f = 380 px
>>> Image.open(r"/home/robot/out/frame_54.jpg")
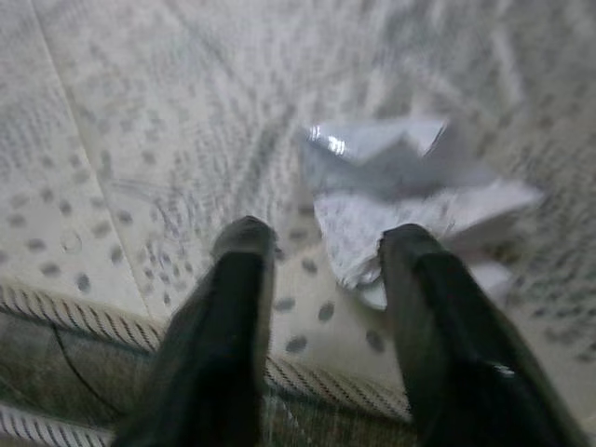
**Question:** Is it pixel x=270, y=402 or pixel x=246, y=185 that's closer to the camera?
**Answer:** pixel x=270, y=402

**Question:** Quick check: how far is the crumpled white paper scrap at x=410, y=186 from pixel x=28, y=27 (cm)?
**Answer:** 28.9

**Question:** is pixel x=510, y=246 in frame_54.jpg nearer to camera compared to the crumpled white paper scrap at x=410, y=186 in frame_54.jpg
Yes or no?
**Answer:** Yes

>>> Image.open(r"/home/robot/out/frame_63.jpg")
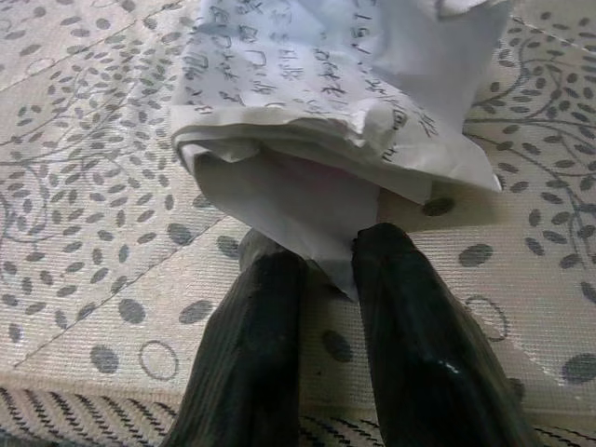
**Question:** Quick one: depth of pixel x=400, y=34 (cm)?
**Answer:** 10.8

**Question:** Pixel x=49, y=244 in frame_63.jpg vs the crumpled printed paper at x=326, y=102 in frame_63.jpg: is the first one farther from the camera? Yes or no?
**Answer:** Yes

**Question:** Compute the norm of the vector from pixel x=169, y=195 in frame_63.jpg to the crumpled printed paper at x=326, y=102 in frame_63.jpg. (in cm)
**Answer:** 5.8

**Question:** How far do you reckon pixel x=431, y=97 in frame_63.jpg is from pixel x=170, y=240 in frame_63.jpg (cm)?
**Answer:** 8.6

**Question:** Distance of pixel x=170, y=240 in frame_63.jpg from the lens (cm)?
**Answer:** 10.9

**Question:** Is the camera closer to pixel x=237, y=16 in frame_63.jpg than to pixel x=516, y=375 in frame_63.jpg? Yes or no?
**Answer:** No

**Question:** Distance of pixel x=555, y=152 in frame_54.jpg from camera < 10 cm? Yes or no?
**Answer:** No

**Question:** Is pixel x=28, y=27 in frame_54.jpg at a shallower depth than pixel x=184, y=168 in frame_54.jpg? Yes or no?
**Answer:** No

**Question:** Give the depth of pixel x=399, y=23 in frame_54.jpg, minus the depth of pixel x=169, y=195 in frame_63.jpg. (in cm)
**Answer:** 13.3

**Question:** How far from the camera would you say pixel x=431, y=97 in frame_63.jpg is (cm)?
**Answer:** 11.0

